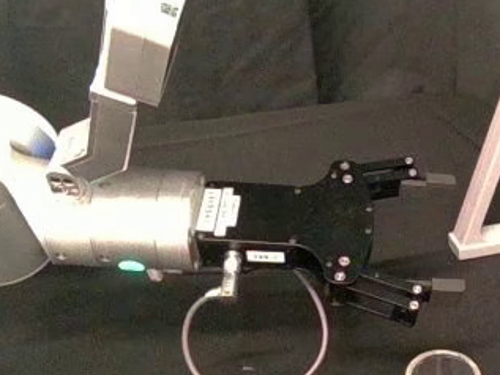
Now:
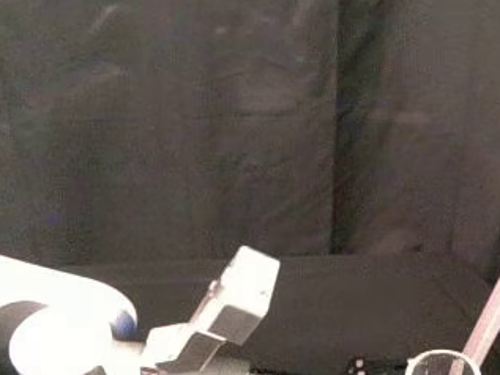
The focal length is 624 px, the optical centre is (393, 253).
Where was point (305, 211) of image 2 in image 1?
[281, 54]
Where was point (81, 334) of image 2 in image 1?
out of view
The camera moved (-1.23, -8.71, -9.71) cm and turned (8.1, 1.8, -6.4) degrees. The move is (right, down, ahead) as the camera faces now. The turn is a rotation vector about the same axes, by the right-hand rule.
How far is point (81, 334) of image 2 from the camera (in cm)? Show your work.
In image 1: out of view, so can't triangulate
Depth by eye ≈ 40.5 cm
